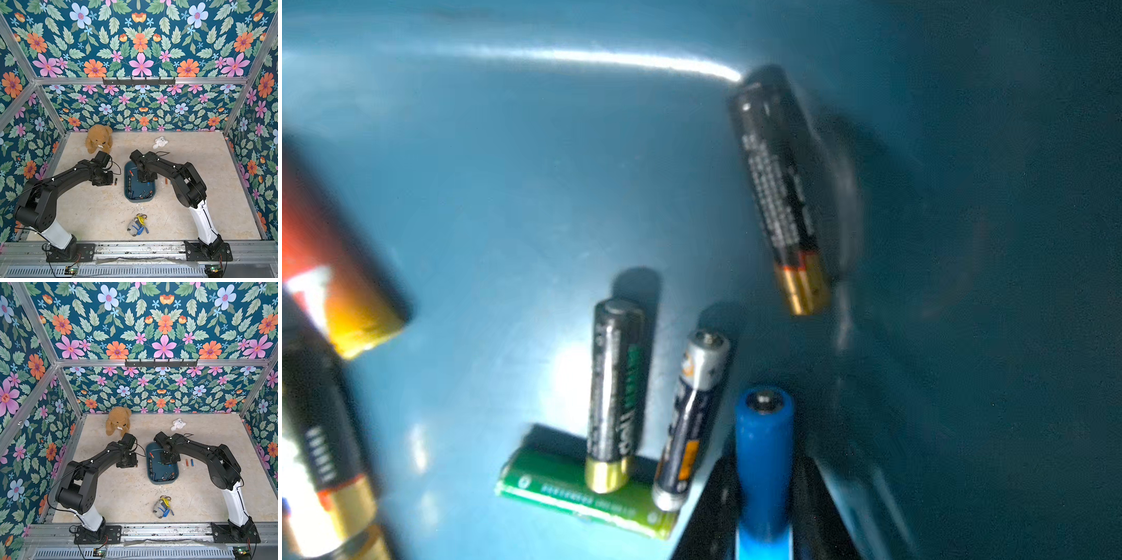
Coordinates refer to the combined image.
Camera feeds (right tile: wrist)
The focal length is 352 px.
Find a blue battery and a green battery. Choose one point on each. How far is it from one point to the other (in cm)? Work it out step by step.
Blue battery: pixel (763, 437), depth ≈ 7.6 cm
Green battery: pixel (586, 492), depth ≈ 8.5 cm
Offset across the image ≈ 4.6 cm
Depth offset = 8.5 - 7.6 = 0.9 cm
Distance = √(offset across the image² + depth offset²) = √(4.6² + 0.9²) = 4.7 cm
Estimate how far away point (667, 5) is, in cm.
6.4
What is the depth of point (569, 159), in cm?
7.1
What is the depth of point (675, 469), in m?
0.086
